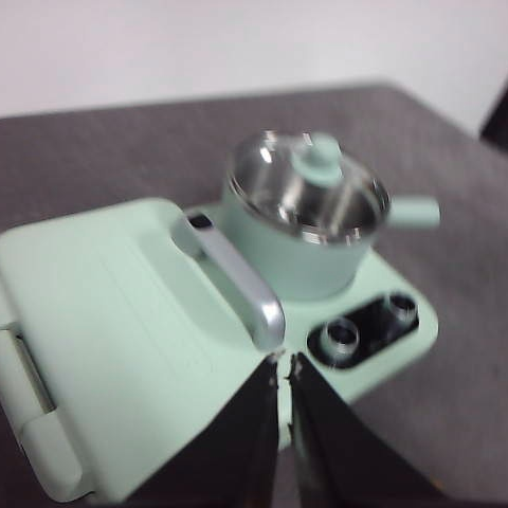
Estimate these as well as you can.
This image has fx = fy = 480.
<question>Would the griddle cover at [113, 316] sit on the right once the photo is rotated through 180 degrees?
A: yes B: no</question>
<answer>A: yes</answer>
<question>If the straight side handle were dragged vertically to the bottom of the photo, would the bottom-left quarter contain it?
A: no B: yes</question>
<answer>A: no</answer>
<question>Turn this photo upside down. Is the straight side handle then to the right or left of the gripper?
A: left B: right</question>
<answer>A: left</answer>
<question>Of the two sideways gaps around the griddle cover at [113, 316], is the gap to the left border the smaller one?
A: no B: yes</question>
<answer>B: yes</answer>
